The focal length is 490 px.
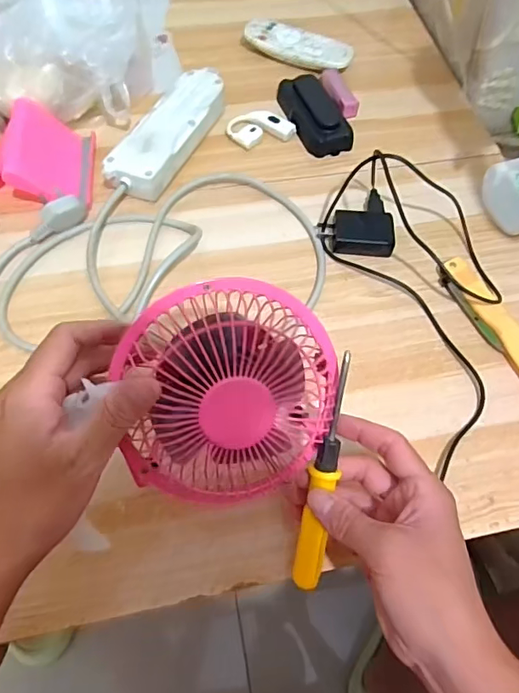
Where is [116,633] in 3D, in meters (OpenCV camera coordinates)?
(-0.311, 0.624, 1.066)

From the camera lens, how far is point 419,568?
0.242 metres

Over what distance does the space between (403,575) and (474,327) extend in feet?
0.809

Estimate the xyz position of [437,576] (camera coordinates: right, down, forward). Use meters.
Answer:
(0.087, 0.113, 0.240)

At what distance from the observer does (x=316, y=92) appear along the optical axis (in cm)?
53.0

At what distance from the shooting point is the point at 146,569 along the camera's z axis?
1.071 feet

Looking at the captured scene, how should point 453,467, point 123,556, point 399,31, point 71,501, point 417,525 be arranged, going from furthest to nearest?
point 399,31 > point 453,467 > point 123,556 > point 417,525 > point 71,501

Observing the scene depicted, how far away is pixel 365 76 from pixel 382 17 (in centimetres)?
12.5

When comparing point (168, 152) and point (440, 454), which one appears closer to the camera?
point (440, 454)

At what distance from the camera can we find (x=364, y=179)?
1.582 ft

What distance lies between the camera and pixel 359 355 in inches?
15.89

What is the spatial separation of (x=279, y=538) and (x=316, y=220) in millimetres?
281

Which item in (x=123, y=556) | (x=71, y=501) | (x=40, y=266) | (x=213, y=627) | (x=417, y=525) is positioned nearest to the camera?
(x=71, y=501)

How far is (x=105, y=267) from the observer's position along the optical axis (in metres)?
0.435

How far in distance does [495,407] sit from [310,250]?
0.204 meters

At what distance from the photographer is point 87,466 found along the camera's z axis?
22.8 cm

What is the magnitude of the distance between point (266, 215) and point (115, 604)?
0.342m

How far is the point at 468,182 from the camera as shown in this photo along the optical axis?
50.0cm

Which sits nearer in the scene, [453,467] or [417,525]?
[417,525]

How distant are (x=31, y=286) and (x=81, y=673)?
37.29 inches

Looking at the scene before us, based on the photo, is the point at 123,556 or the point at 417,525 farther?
the point at 123,556

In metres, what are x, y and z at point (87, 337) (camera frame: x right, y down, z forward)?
(-0.093, -0.005, 0.264)

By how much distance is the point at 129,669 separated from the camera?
1062mm
